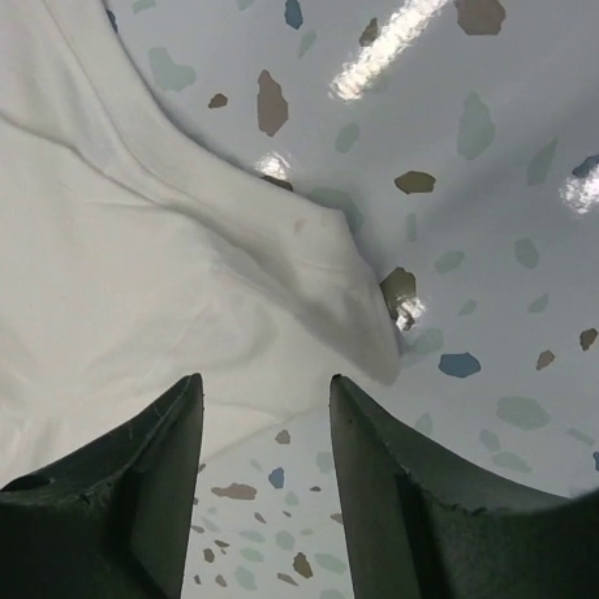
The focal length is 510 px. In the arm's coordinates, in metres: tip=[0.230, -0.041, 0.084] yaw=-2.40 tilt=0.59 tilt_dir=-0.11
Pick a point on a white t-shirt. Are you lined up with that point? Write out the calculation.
White t-shirt: pixel (52, 257)
Where the gripper would land: (331, 302)
Offset right in the image ≈ -0.156 m
Offset up in the image ≈ -0.005 m (measured parallel to the ground, though from here the point appears above the landing spot)
Image right, in the arm's axes = (cos(yaw), sin(yaw)) = (cos(-2.40), sin(-2.40)) = (-0.737, -0.675)
Image up, in the arm's axes = (-sin(yaw), cos(yaw)) = (0.675, -0.737)
Move = offset right × image right + offset up × image up = -0.156 × (-0.737, -0.675) + (-0.005) × (0.675, -0.737) = (0.112, 0.109) m
Target = tip + move = (0.230, -0.041) + (0.112, 0.109) = (0.342, 0.068) m
Length of the move = √(0.112² + 0.109²) = 0.156 m
Lined up (within 0.02 m)? 0.156 ≥ 0.02, so no
